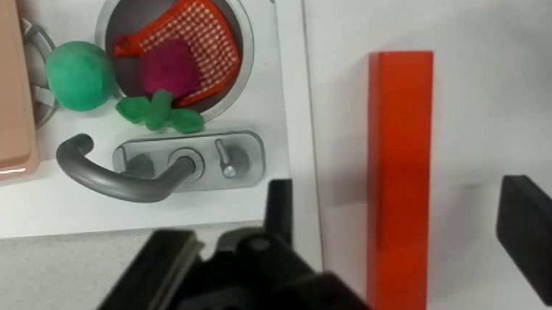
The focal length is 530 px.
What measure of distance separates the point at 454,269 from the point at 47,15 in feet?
1.64

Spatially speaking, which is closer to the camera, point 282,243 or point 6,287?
point 282,243

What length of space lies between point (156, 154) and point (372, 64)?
42.6cm

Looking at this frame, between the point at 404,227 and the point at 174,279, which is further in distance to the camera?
the point at 404,227

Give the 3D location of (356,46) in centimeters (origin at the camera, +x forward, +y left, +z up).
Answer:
(17.4, -2.7, 3.6)

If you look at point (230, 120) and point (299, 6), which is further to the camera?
point (230, 120)

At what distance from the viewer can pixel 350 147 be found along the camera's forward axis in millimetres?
179

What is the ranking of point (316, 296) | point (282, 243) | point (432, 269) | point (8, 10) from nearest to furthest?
point (316, 296) < point (282, 243) < point (432, 269) < point (8, 10)

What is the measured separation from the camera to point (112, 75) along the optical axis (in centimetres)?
53.1

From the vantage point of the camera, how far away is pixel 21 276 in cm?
109.7

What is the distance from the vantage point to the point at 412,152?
0.501 feet

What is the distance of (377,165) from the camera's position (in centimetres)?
15.6

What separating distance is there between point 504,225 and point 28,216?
0.54 meters

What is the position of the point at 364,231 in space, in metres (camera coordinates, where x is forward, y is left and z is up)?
(0.183, -0.031, -0.026)

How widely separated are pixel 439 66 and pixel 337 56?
34 mm

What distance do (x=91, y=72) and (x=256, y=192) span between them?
0.661 feet

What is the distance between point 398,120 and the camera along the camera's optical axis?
0.496 feet

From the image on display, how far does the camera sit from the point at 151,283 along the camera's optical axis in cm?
10.8

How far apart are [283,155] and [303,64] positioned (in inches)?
15.48

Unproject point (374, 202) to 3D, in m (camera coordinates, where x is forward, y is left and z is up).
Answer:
(0.163, -0.030, -0.015)

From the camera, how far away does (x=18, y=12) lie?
53.2cm

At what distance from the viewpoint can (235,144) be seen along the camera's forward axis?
55.5cm

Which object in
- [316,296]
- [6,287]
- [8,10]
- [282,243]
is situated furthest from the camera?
[6,287]
